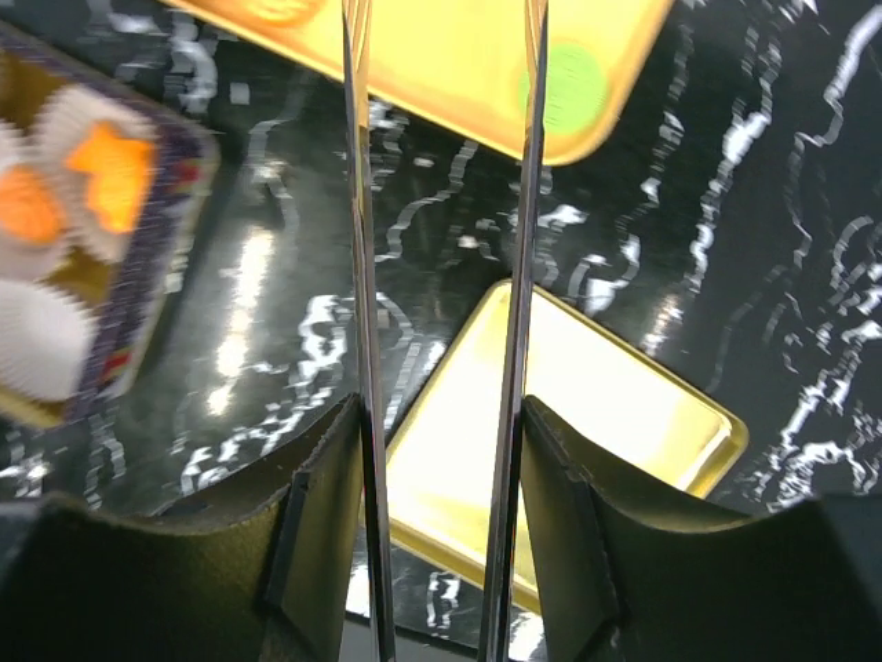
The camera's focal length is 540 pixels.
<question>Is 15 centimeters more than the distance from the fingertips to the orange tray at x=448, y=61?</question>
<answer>Nope</answer>
